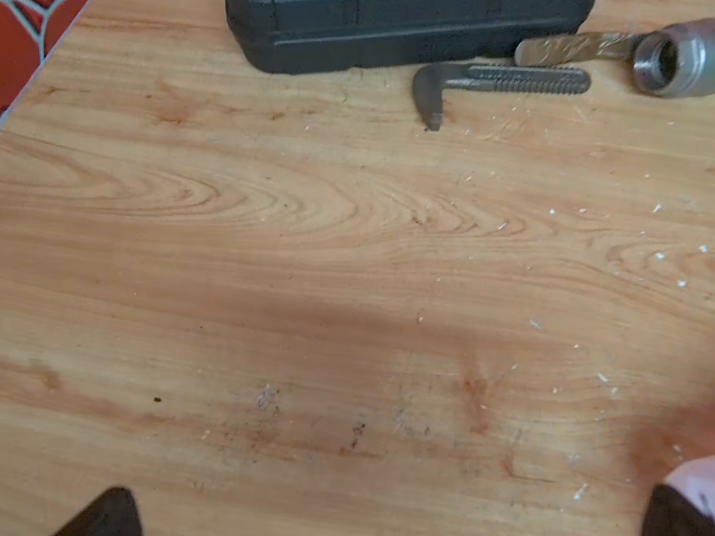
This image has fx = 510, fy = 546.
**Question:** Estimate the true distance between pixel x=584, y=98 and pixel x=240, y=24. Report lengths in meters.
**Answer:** 0.235m

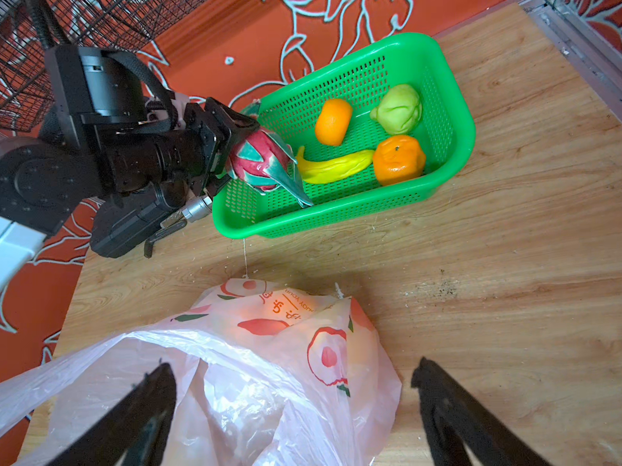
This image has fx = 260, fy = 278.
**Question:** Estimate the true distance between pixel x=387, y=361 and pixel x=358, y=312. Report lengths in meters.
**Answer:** 0.076m

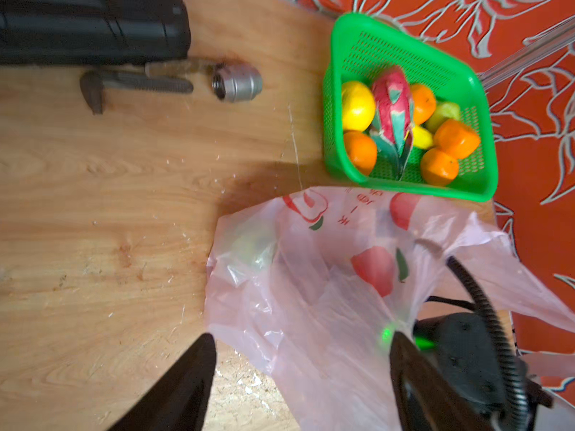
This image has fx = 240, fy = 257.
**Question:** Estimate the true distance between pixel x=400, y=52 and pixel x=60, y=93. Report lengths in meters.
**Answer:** 0.504m

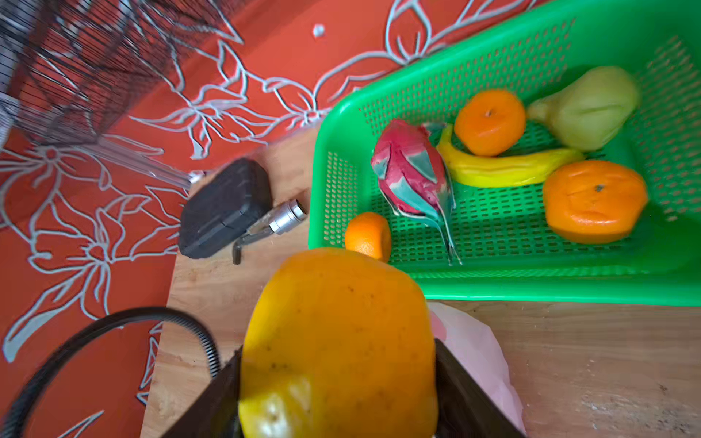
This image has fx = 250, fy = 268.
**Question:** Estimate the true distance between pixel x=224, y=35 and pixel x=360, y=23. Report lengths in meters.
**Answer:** 0.223m

